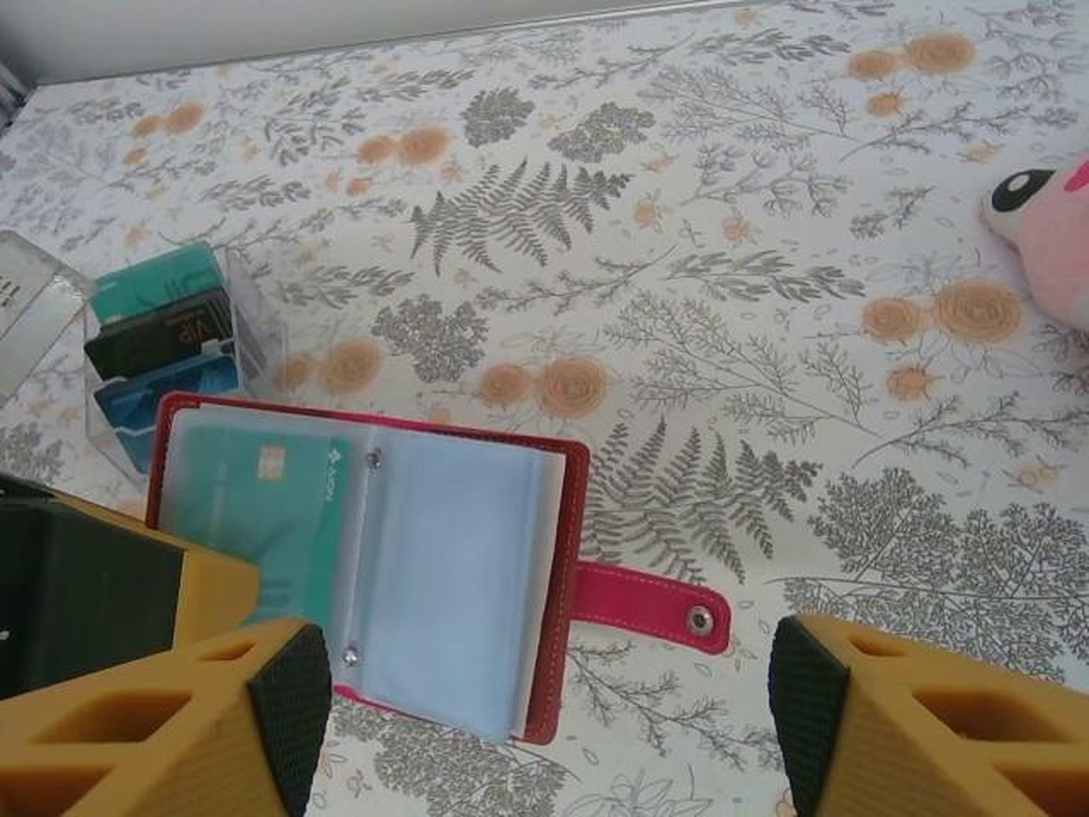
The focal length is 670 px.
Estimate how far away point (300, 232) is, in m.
0.50
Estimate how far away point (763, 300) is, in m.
0.38
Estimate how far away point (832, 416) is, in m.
0.34
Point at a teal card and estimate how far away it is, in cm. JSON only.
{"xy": [259, 494], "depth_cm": 23.2}
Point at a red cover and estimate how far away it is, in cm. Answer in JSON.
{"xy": [575, 586], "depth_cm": 24.0}
